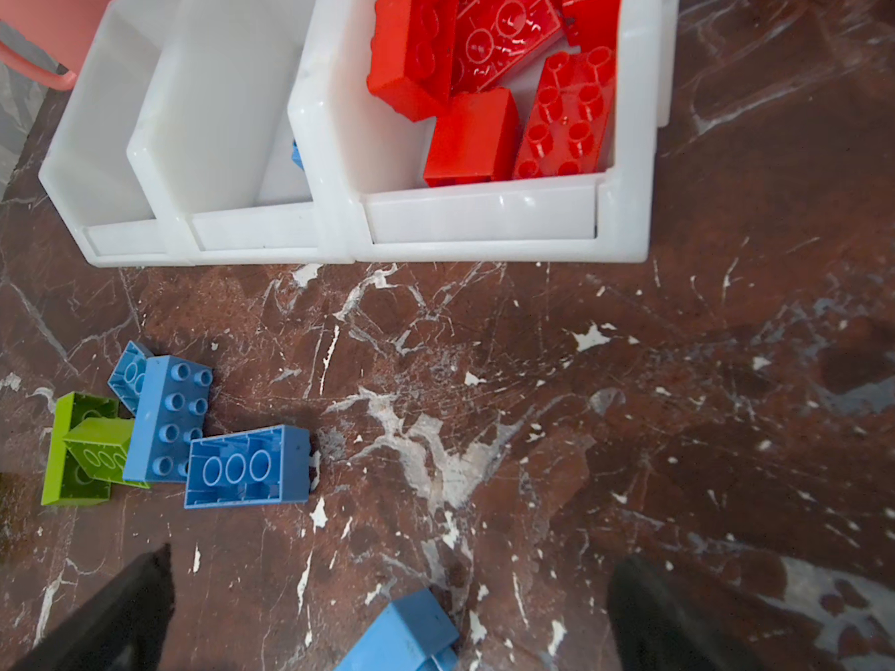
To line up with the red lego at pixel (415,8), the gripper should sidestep right.
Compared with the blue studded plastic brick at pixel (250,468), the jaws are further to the right in the image.
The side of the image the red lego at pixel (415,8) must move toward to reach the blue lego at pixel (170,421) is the left.
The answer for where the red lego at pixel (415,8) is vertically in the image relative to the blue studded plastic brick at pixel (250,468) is up.
